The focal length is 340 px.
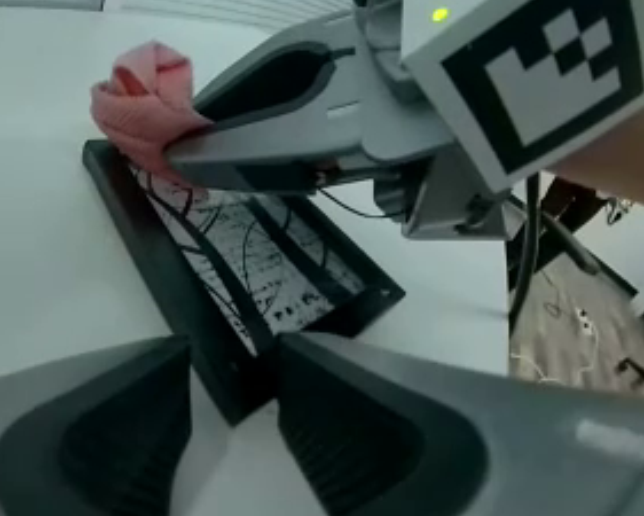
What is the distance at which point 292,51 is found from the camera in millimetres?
143

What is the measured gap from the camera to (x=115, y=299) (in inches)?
4.71

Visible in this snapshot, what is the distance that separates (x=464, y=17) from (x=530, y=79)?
0.075 feet

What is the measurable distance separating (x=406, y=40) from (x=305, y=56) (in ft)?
0.296

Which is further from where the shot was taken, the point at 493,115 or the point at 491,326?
the point at 491,326

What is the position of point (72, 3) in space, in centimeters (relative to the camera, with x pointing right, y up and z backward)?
(-33.8, 34.4, -30.6)

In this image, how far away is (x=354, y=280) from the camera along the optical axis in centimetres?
18.5

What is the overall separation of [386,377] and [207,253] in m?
0.092

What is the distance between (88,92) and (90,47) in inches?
4.57

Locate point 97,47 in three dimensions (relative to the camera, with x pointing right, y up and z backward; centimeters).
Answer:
(-22.2, 20.7, -25.3)

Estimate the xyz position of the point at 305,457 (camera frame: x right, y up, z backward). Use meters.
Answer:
(-0.003, -0.066, -0.115)

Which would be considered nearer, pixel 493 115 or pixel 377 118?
pixel 493 115

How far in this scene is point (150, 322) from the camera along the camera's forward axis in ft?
0.403

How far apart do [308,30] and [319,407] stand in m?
0.158

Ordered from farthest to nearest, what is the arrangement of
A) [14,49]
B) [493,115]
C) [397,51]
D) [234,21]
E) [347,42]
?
[234,21] → [14,49] → [347,42] → [397,51] → [493,115]

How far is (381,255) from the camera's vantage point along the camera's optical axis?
23.5 cm

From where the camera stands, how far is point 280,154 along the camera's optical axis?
0.123 m

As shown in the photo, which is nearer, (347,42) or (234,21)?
(347,42)

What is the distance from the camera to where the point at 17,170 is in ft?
0.403

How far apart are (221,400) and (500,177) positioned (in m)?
0.108

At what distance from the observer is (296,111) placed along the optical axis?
0.127m

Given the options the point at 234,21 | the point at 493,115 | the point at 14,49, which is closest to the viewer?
the point at 493,115

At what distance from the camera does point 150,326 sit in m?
0.122
